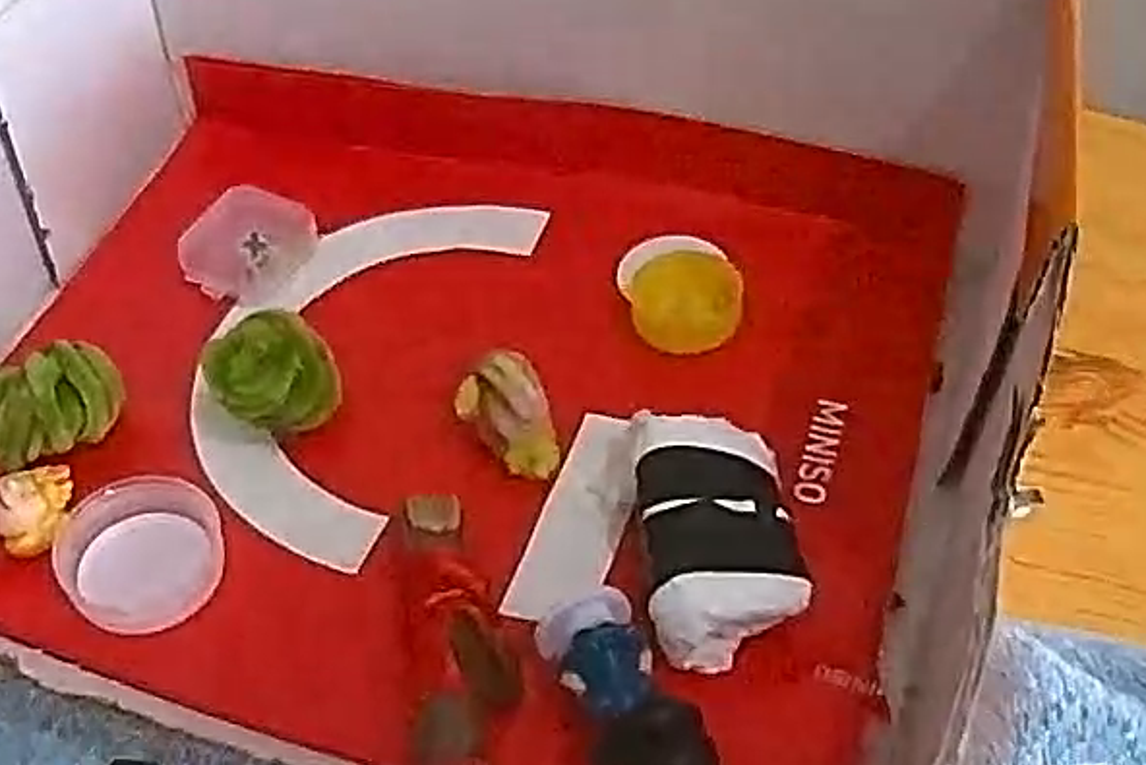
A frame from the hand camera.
If I'm looking through this camera, how far away is the black-and-white roll at pixel 724,556? Say it as you would aloud.
Twenty-five centimetres.
If I'm looking through this camera, how far away is the cardboard box at pixel 864,24? Say it as you would aloud.
Twenty-eight centimetres.
If I'm looking through this camera, how far away is the blue figurine at pixel 649,740? Say it as you would aloud.
Twenty-three centimetres.
Grasp planning: width of the black-and-white roll at pixel 724,556? Say it as you would aloud.
Three centimetres.
In the actual world, the black-and-white roll at pixel 724,556 is how far from the blue figurine at pixel 649,740? Say it as you would aloud.
Four centimetres.
